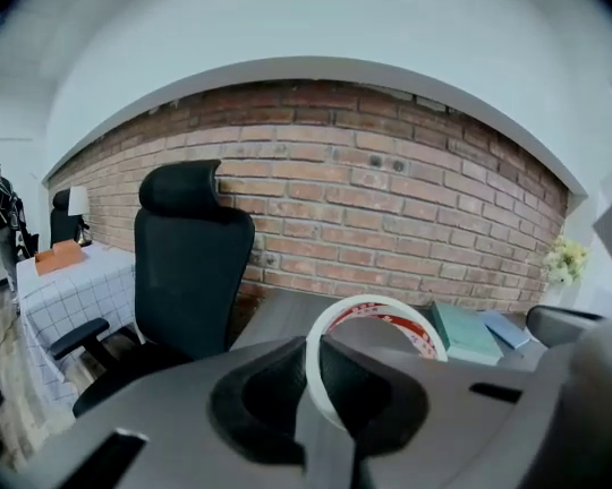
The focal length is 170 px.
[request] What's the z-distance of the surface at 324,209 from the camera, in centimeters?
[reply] Estimated at 50.6 centimeters.
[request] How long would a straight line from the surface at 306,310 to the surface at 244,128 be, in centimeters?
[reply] approx 60.2 centimeters
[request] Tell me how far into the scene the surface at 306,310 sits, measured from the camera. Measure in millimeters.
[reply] About 459 millimeters.
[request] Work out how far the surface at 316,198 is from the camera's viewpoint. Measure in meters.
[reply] 0.502 meters from the camera.
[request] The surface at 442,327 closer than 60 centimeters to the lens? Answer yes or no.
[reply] yes
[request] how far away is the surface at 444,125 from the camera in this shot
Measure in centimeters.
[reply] Estimated at 39.3 centimeters.
